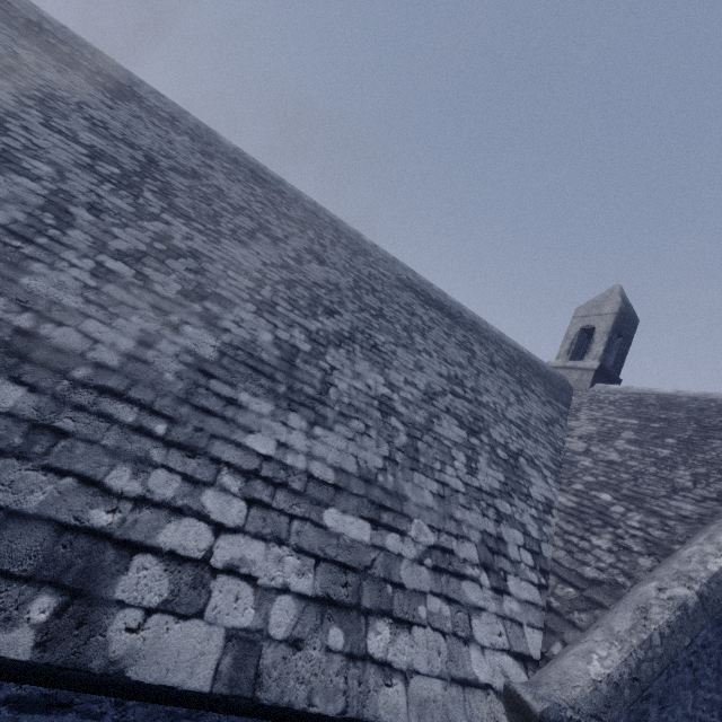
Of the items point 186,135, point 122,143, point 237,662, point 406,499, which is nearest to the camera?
point 237,662

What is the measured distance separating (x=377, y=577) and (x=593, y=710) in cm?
214

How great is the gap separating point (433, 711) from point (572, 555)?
3259 millimetres

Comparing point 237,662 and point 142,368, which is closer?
point 237,662

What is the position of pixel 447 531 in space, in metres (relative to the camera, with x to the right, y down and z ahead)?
(1.01, 2.00, 4.23)

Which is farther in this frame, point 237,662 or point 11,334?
point 11,334

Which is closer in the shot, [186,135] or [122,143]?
[122,143]

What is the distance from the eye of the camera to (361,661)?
277 centimetres

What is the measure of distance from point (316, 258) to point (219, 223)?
6.27 ft

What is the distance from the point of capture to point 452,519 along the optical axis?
4422mm

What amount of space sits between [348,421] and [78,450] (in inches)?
104

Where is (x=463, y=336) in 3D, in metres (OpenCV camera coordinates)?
(2.55, -0.61, 9.02)

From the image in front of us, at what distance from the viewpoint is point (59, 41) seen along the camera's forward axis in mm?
6965

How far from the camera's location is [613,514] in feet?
18.4

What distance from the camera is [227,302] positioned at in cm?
456

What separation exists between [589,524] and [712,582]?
5.35ft

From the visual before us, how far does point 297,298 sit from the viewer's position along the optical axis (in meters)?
5.58

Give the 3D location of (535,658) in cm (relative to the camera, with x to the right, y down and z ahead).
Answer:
(183, 312, 379)

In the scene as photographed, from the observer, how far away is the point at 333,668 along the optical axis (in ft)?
8.63

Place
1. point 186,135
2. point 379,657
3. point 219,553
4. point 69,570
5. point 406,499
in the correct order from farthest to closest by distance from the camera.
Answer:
point 186,135 → point 406,499 → point 379,657 → point 219,553 → point 69,570

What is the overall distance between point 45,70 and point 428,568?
9.42 m

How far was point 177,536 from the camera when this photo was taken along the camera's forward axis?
8.55ft

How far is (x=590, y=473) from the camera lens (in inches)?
270
